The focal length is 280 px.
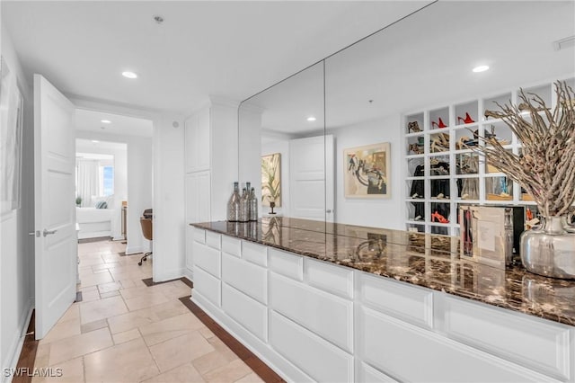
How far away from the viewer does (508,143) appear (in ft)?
3.97

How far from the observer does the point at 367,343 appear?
1294 mm

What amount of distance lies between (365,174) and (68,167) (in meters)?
3.00

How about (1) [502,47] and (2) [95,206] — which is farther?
(2) [95,206]

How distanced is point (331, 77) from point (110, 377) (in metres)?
2.67

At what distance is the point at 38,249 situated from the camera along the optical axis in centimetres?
228

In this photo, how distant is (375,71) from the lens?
74.2 inches

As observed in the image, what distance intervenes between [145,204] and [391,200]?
17.4 ft

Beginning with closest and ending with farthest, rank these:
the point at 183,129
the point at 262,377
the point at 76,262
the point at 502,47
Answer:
the point at 502,47 → the point at 262,377 → the point at 76,262 → the point at 183,129

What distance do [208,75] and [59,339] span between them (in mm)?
2623

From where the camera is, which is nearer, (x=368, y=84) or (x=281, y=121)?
(x=368, y=84)

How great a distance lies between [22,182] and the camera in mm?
2809

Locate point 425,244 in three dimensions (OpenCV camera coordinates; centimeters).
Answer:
(78, 30, 157)

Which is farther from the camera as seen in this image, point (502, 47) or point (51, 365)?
point (51, 365)

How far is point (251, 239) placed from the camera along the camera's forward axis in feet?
6.64

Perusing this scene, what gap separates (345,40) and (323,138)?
2.36 feet

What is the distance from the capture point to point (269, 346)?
1904mm

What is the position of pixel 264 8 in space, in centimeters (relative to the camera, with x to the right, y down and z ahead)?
(-14, -111, 168)

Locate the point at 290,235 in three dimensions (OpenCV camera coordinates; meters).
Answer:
(0.02, 0.33, 2.11)

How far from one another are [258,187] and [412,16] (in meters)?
1.94

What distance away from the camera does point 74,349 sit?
7.05 feet

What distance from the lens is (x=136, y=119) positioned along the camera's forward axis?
3914mm

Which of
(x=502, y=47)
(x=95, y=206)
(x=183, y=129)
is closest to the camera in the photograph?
(x=502, y=47)
